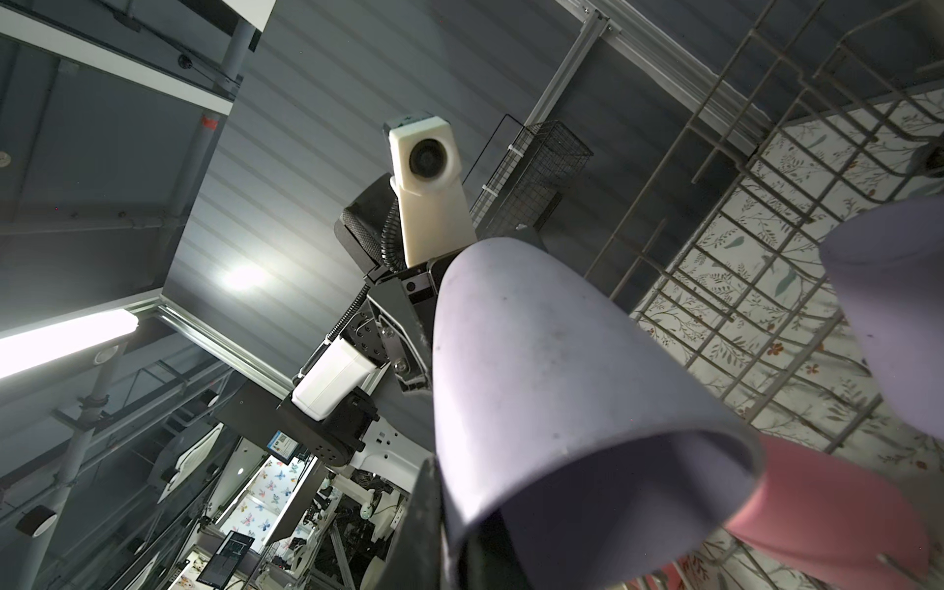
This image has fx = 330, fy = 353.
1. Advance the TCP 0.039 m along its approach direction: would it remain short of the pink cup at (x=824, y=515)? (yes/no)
Yes
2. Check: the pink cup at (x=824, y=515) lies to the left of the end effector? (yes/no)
No
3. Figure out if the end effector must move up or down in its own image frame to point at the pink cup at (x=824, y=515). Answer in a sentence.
That's a move down.
